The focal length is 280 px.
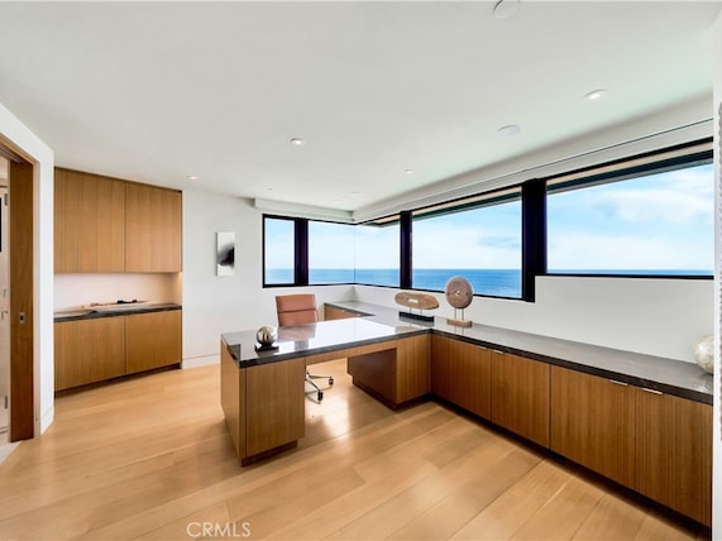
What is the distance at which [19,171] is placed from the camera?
223cm

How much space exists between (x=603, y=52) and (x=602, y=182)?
1400 millimetres

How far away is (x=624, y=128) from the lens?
201 centimetres

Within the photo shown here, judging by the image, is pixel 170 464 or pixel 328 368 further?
pixel 328 368

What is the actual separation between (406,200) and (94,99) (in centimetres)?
323

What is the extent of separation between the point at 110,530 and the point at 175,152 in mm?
2658

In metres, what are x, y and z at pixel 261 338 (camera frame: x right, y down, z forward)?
(-0.75, 0.51, 2.14)

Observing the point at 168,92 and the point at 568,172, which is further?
the point at 568,172

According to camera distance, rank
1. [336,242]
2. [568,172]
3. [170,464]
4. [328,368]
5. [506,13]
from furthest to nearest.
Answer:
[336,242] > [328,368] > [568,172] > [170,464] > [506,13]

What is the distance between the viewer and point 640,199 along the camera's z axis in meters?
2.14

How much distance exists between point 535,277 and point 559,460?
57.8 inches

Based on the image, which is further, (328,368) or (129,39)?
(328,368)

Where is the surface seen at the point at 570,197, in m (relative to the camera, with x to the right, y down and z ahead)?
(1.92, -0.66, 2.56)

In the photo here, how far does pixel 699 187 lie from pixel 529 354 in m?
1.57

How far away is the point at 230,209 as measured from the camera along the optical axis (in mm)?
4220

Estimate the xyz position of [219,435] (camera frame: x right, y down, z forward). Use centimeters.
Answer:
(-114, 133, 231)

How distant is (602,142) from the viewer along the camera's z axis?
2122 millimetres

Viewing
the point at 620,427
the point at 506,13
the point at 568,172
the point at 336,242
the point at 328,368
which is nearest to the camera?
the point at 506,13

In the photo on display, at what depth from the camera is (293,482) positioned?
5.88 ft

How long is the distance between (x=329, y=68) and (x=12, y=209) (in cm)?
268

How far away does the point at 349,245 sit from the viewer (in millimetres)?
5452

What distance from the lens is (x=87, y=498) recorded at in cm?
166

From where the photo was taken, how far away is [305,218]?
4.84 m
